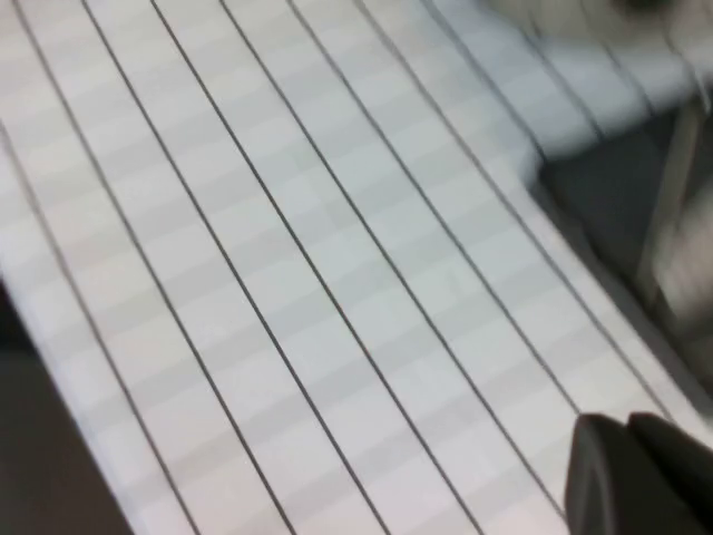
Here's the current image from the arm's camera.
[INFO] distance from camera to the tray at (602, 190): 41 centimetres
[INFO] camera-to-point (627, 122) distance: 42 centimetres
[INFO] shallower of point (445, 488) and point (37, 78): point (445, 488)
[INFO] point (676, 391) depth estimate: 37 centimetres
